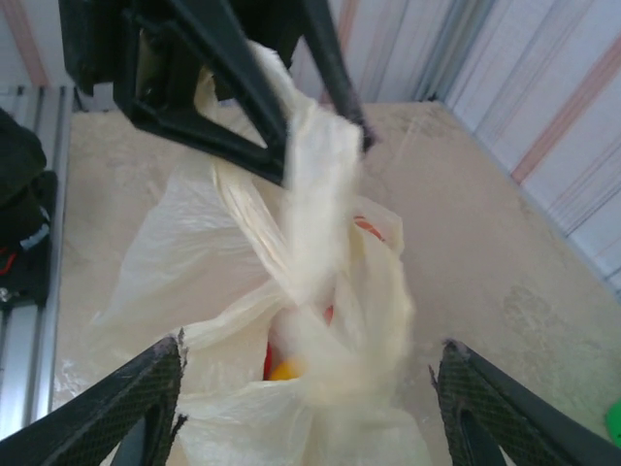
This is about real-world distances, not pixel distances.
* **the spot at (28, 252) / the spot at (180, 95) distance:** 0.378 m
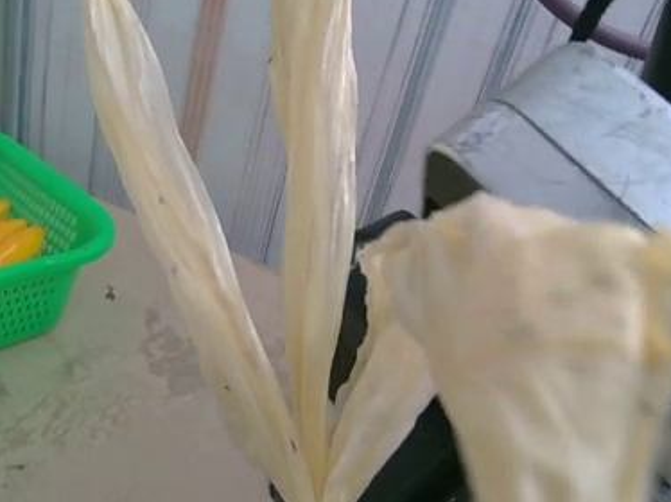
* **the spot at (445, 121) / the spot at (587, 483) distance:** 0.671 m
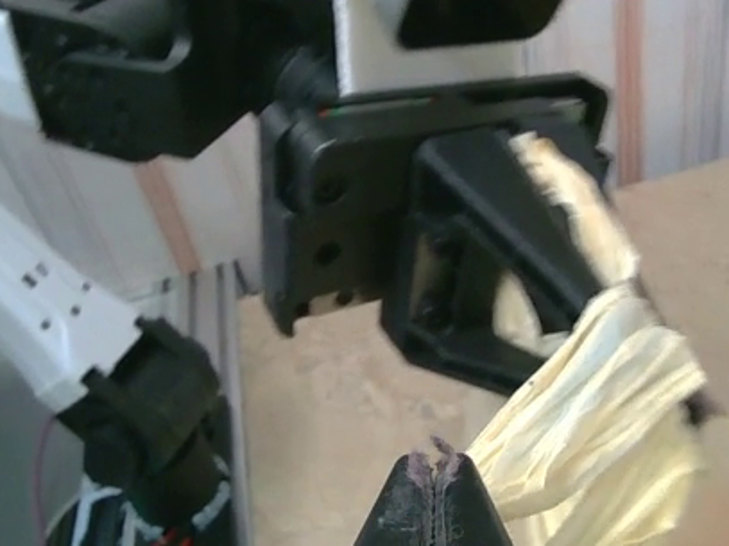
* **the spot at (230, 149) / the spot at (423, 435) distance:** 0.364 m
